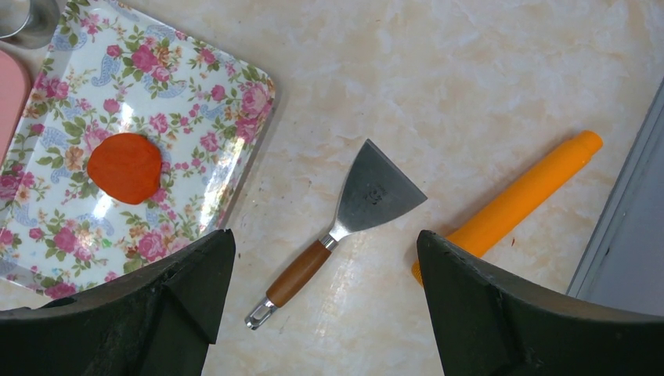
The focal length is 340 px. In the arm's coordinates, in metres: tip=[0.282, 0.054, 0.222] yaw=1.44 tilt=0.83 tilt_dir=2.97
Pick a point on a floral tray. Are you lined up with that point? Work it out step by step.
Floral tray: at (132, 77)
Spot straight below the gripper: (316, 202)
Error right in the image: about -0.187 m
Error up in the image: about 0.124 m
Image right, in the arm's axes = (cos(yaw), sin(yaw)) = (cos(1.44), sin(1.44)) = (0.130, 0.991)
Image up, in the arm's axes = (-sin(yaw), cos(yaw)) = (-0.991, 0.130)
Move = error right * image right + error up * image up = -0.187 * (0.130, 0.991) + 0.124 * (-0.991, 0.130) = (-0.147, -0.169) m
Target = tip + move = (0.282, 0.054) + (-0.147, -0.169) = (0.135, -0.115) m
Length of the move = sqrt((-0.147)^2 + (-0.169)^2) = 0.224 m
Lined up (within 0.02 m)? 0.224 >= 0.02, so no
